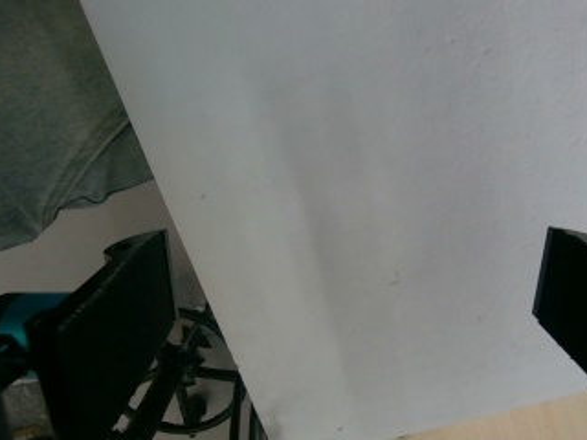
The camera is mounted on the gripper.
Operator: Figure out the depth difference between point (474,22) and the closer point (551,308)
(A) 7.5 cm
(B) 3.5 cm
Robot: A
Operator: Tell me the distance from the viewpoint to point (450,330).
(A) 20.6 cm
(B) 135.5 cm
(C) 72.4 cm
(D) 38.6 cm
Robot: A
Operator: Compared with point (384,296), is point (101,160) closer to the camera?
(A) No
(B) Yes
Robot: A
Operator: Give me the range from the camera to point (277,156).
(A) 75.7 cm
(B) 18.8 cm
(C) 37.7 cm
Robot: B
Operator: does point (512,200) sit further than 10 cm away from the lens
(A) Yes
(B) No
Robot: A
Operator: Estimate the true distance between point (551,308) and point (101,160).
(A) 59.8 cm
(B) 30.2 cm
Robot: B
